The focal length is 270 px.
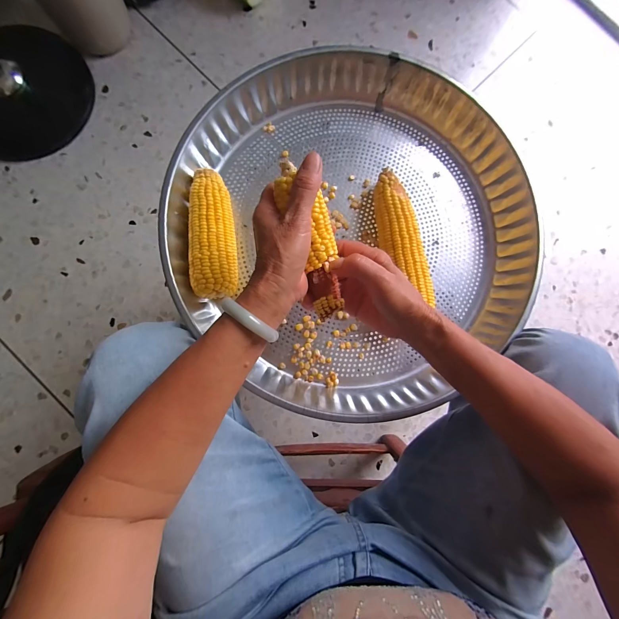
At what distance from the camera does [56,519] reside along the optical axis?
18.8 centimetres

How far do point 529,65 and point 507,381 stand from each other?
47.09 inches

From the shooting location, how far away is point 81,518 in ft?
0.617

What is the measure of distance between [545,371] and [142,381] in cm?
40.8

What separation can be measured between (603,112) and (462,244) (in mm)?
1006

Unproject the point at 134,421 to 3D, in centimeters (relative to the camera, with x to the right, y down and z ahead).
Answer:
(-13.5, 8.6, 21.1)

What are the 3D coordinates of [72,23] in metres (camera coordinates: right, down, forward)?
(-0.605, -0.732, 0.699)

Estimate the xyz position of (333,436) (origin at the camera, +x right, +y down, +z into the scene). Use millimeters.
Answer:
(63, 333, 718)

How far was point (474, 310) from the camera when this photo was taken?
41.1 centimetres

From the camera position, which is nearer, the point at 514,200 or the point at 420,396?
the point at 420,396

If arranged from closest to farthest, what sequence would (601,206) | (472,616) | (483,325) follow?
(472,616), (483,325), (601,206)

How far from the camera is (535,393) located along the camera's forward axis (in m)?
0.251

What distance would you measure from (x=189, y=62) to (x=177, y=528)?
1095 mm

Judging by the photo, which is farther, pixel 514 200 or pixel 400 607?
pixel 514 200

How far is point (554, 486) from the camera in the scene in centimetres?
25.2

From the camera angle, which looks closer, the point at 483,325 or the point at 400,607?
the point at 400,607

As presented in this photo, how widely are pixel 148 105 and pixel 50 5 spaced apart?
0.254 metres

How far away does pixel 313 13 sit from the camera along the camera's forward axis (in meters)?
0.849

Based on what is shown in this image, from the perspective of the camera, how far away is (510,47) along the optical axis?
2.922 feet

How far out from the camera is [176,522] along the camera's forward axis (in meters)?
0.258

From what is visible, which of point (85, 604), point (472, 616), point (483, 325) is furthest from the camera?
point (483, 325)

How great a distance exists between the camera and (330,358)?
15.49 inches

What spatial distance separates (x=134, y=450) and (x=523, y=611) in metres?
0.436
